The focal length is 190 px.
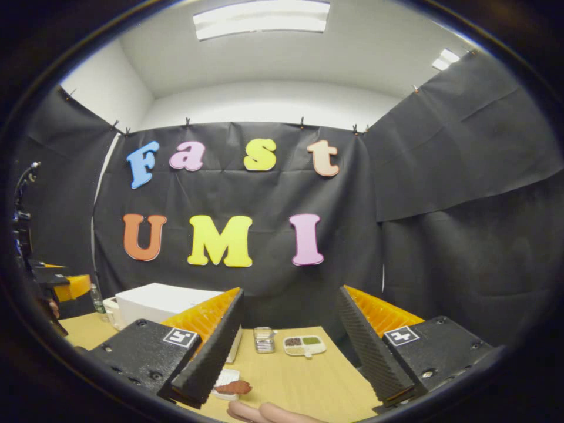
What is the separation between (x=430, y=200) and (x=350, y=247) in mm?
506

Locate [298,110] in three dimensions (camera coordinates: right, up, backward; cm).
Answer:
(15.4, 108.6, -153.2)

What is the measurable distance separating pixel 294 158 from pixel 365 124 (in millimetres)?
688

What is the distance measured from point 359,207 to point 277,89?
165.5 centimetres

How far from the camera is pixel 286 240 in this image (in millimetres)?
962

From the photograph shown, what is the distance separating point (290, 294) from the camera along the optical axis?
0.891 m

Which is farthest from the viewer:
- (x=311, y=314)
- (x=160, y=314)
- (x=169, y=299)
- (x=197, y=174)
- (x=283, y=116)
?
(x=283, y=116)

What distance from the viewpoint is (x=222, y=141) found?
3.602ft

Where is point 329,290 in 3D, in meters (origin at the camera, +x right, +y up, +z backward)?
(0.255, -0.478, -0.899)

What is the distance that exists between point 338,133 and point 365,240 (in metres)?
0.824

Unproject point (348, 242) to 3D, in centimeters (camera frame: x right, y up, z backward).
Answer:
(35.8, -19.2, -95.9)

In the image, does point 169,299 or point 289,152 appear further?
point 289,152

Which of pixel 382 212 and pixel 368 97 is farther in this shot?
pixel 368 97

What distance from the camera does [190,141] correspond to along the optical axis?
104.8 centimetres

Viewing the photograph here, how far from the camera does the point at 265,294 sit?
88.3cm

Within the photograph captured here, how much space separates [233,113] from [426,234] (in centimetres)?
179.7

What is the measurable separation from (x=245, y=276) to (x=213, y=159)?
2.620 feet

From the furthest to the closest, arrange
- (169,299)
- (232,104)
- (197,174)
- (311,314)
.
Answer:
1. (232,104)
2. (197,174)
3. (311,314)
4. (169,299)

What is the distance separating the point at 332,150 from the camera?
3.632ft

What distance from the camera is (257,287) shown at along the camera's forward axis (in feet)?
2.926

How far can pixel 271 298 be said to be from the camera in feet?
2.885

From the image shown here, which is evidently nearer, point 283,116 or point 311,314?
point 311,314

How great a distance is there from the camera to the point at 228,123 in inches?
44.69
